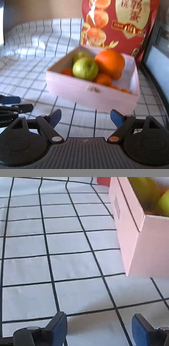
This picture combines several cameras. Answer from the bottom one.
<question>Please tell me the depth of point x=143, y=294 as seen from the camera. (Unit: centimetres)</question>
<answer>20.0</answer>
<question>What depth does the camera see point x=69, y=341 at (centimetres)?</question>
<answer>15.9</answer>
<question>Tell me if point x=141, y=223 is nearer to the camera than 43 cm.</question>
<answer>yes</answer>
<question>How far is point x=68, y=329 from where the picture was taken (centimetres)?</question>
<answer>16.7</answer>
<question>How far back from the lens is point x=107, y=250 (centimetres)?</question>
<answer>24.5</answer>
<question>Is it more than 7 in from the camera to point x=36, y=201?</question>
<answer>yes</answer>
